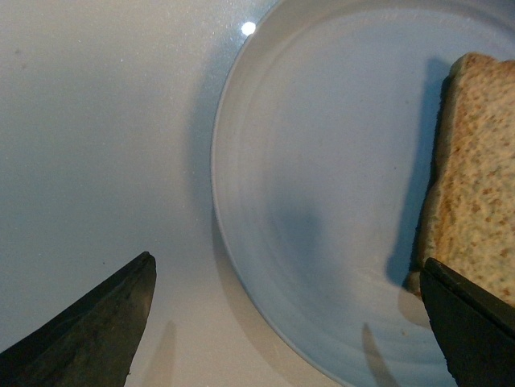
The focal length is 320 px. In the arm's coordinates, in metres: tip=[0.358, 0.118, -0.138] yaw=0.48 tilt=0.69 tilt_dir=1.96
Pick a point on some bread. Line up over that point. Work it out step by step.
Bread: at (479, 202)
Going straight down, the gripper lands at: (270, 261)
Error right in the image ≈ 0.083 m
Error up in the image ≈ 0.025 m
Image right, in the arm's axes = (cos(yaw), sin(yaw)) = (cos(0.48), sin(0.48)) = (0.887, 0.462)
Image up, in the arm's axes = (-sin(yaw), cos(yaw)) = (-0.462, 0.887)
Move = error right × image right + error up × image up = 0.083 × (0.887, 0.462) + 0.025 × (-0.462, 0.887) = (0.062, 0.061) m
Target = tip + move = (0.358, 0.118) + (0.062, 0.061) = (0.420, 0.179) m
Length of the move = √(0.062² + 0.061²) = 0.087 m
Already lined up (within 0.02 m)? 0.087 ≥ 0.02, so no
